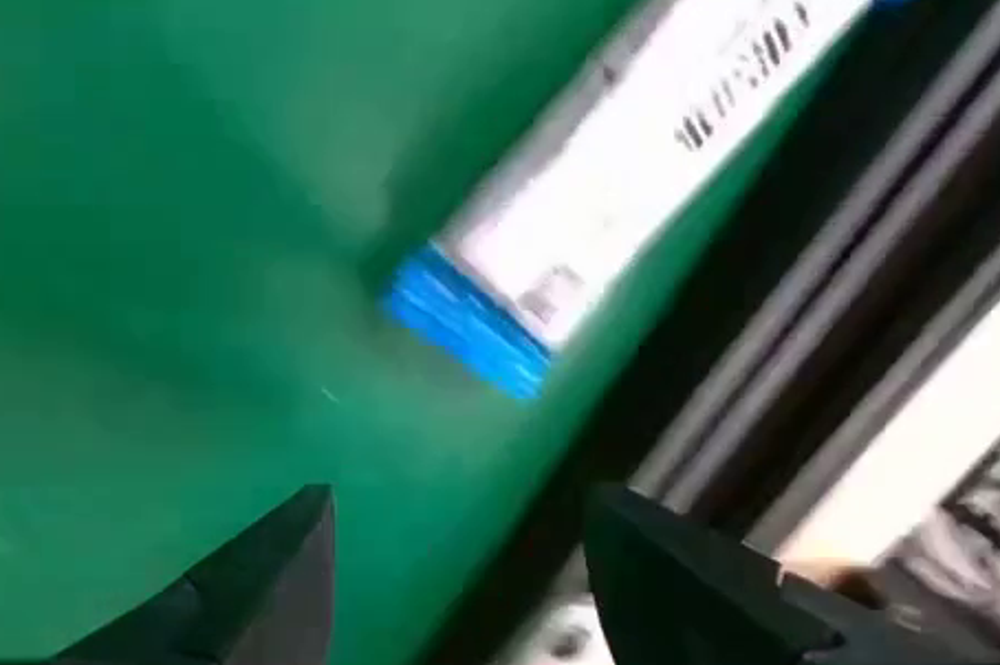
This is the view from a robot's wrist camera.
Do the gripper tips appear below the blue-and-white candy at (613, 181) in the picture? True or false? True.
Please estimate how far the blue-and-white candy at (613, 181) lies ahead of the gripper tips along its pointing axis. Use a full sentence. Only counting the approach direction, the blue-and-white candy at (613, 181) is forward of the fingertip plane by 0.017 m.
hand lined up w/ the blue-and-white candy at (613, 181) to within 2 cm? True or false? false
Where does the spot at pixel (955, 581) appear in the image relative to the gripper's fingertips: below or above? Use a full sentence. In the image, the spot at pixel (955, 581) is below the gripper's fingertips.
